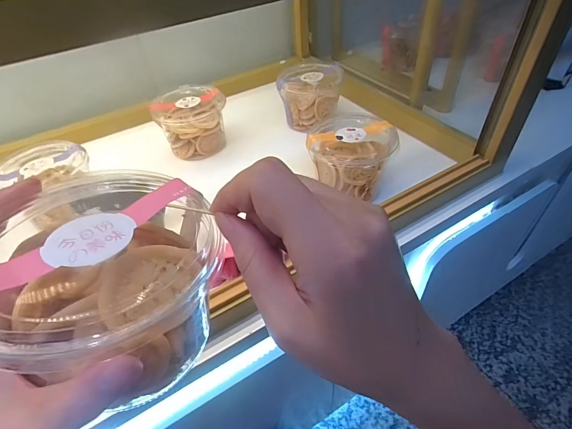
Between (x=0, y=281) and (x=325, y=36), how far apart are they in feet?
2.74

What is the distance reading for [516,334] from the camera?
0.94 m

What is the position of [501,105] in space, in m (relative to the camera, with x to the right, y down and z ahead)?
(0.269, -0.136, 0.426)

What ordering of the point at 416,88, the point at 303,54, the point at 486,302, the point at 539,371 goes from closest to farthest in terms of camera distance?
the point at 416,88 → the point at 303,54 → the point at 539,371 → the point at 486,302

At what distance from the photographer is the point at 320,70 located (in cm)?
60.2

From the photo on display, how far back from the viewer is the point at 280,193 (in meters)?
0.13

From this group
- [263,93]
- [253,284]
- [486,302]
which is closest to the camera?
[253,284]

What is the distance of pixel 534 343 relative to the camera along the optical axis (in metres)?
0.92

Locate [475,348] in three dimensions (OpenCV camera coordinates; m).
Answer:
(0.510, 0.360, 0.916)

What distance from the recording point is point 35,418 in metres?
0.14

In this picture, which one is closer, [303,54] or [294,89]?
[294,89]

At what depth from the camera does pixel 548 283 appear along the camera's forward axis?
1.06m

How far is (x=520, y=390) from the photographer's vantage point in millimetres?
845

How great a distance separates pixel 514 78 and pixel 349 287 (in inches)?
16.38

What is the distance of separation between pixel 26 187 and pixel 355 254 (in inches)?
7.01

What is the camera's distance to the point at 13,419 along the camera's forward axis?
14.2 centimetres

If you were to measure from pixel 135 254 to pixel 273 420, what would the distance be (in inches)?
30.89

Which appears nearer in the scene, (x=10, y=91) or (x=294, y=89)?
(x=294, y=89)

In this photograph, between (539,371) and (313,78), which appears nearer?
(313,78)

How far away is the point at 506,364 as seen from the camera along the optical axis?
885mm

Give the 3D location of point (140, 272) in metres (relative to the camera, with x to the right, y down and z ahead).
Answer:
(-0.071, 0.028, 0.166)

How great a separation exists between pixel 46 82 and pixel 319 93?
0.63m
